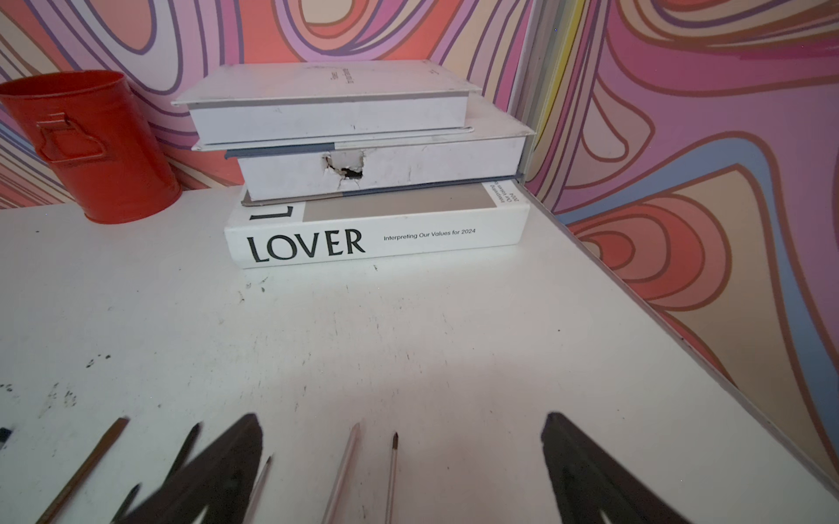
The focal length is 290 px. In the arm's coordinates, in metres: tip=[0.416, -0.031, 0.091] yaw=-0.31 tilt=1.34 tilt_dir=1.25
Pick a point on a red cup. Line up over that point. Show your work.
Red cup: at (91, 145)
Spot straight below the gripper: (406, 501)
Gap right in the image: about -0.299 m
Gap up in the image: about 0.233 m
Image right, in the arm's axes = (cos(yaw), sin(yaw)) = (cos(-0.31), sin(-0.31)) = (0.952, -0.305)
Image up, in the arm's axes = (-sin(yaw), cos(yaw)) = (0.305, 0.952)
Move = gap right * image right + gap up * image up = -0.299 * (0.952, -0.305) + 0.233 * (0.305, 0.952) = (-0.214, 0.313) m
Goal = tip + move = (0.416, -0.031) + (-0.214, 0.313) = (0.202, 0.282) m
Length of the move = sqrt((-0.214)^2 + 0.313^2) = 0.379 m
Lined up already (within 0.02 m)? 0.379 >= 0.02, so no
